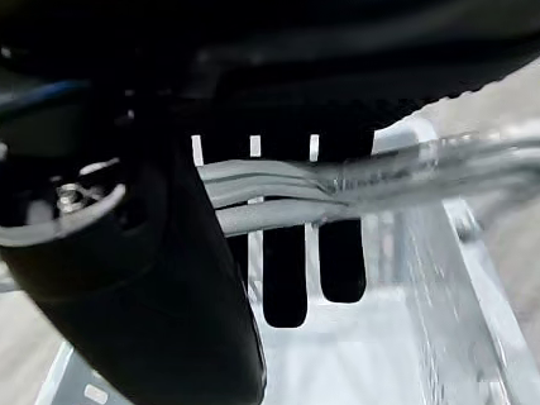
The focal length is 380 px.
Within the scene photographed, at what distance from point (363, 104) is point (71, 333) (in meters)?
0.061

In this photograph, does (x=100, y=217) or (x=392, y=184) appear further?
(x=392, y=184)

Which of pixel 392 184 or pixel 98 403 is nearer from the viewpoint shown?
pixel 392 184

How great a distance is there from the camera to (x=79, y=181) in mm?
55

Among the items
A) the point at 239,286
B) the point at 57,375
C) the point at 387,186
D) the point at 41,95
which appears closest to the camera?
the point at 41,95

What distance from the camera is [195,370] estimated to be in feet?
0.234

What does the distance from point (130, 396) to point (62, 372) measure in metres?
0.192

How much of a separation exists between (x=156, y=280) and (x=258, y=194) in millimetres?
46

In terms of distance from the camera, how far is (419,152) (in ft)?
0.392

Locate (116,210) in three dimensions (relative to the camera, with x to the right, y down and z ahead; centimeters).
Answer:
(-2.1, 0.1, 5.2)

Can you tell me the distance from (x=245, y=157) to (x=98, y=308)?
0.056 meters

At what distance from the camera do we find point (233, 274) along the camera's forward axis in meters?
0.074

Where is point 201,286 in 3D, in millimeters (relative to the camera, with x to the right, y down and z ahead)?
(-12, 15, 65)

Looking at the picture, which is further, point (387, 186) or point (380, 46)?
point (387, 186)

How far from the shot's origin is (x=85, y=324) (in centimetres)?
5.9

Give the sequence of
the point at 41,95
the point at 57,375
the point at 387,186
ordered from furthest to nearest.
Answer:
the point at 57,375 > the point at 387,186 > the point at 41,95

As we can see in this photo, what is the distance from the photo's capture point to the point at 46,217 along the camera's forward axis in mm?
52

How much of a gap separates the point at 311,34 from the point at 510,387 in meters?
0.190

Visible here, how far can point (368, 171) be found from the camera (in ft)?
0.323

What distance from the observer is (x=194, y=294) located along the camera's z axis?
0.210 ft

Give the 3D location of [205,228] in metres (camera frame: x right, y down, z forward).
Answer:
(-0.011, 0.004, 0.065)

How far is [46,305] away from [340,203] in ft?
0.231

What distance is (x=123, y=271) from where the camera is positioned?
2.18 inches
